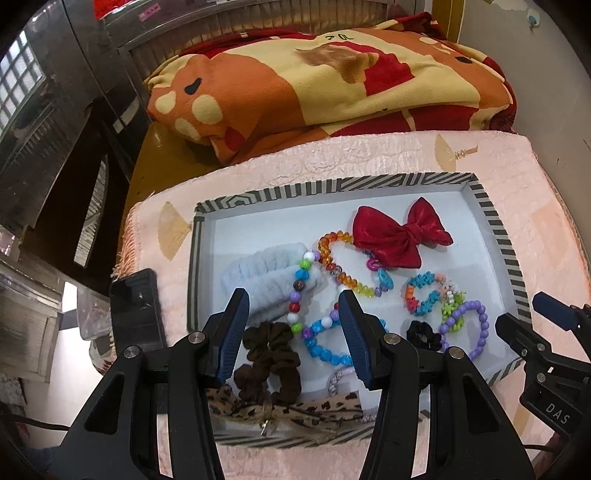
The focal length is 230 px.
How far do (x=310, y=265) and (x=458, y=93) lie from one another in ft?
1.052

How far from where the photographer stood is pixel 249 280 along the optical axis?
0.172 metres

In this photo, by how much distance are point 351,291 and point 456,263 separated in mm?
166

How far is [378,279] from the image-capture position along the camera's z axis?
0.199m

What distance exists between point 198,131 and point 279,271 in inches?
6.84

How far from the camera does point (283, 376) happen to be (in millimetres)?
154

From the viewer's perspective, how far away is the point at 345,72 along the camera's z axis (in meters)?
0.206

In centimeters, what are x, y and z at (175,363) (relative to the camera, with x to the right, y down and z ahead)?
(-3.9, 4.1, 6.1)

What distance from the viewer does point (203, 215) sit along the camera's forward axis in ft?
0.736

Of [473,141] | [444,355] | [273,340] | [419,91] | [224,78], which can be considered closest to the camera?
[444,355]

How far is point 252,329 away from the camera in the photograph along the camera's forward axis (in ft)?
0.569

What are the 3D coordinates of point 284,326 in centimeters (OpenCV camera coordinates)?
(-0.7, 6.9, 17.7)

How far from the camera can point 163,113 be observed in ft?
0.656

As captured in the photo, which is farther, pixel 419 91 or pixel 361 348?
pixel 419 91

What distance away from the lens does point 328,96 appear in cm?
21.4

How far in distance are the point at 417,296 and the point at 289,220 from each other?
0.148 meters

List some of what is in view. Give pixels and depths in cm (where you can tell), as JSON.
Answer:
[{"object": "red bow", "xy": [399, 233], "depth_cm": 19.9}, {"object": "purple bead bracelet", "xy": [484, 325]}, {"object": "black phone", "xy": [137, 307], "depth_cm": 19.9}, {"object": "leopard-print bow", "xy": [296, 410], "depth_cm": 13.5}, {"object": "striped-rim tray", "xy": [332, 187], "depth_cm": 21.8}, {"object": "brown scrunchie", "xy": [266, 347], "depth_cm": 16.5}]

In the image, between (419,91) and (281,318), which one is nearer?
(281,318)
